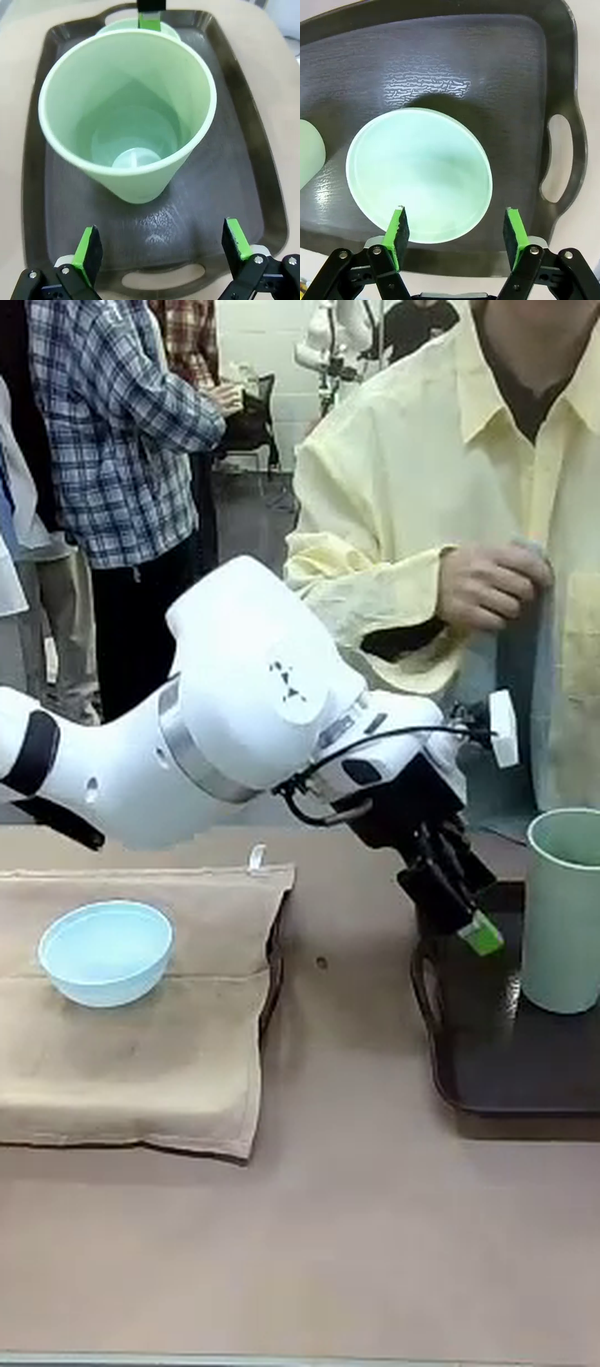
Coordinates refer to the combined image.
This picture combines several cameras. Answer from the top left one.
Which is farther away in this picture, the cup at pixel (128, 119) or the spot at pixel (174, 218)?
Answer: spot at pixel (174, 218)
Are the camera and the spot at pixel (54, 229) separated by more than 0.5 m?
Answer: no
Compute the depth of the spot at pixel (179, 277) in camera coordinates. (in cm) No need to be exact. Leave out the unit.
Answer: 21
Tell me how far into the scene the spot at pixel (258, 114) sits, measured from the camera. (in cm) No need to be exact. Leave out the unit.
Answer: 26
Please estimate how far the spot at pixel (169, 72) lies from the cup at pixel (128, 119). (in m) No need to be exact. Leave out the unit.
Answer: 0.07
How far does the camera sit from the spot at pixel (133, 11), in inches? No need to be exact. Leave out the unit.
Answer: 13
